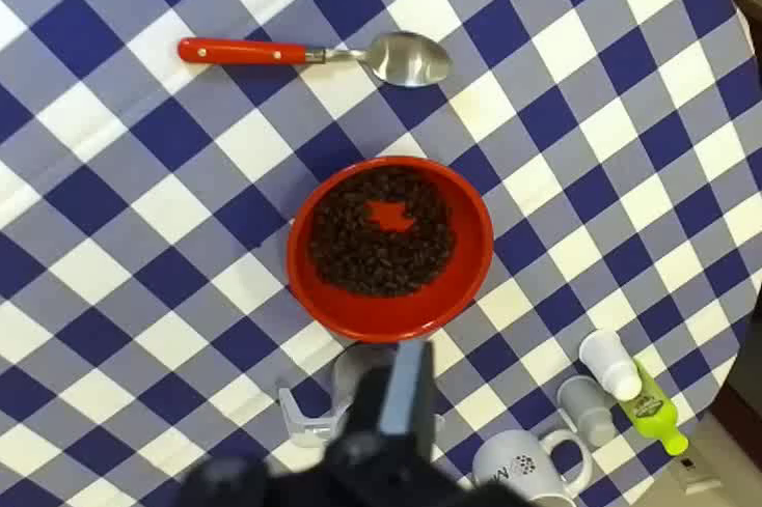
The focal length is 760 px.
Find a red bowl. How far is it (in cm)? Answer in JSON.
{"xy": [444, 296], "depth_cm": 66.1}
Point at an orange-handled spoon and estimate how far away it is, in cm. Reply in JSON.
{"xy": [319, 55], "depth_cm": 55.4}
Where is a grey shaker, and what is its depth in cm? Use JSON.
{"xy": [588, 407], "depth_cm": 74.6}
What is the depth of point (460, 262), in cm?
65.8
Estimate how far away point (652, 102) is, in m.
0.653
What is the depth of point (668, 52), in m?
0.636
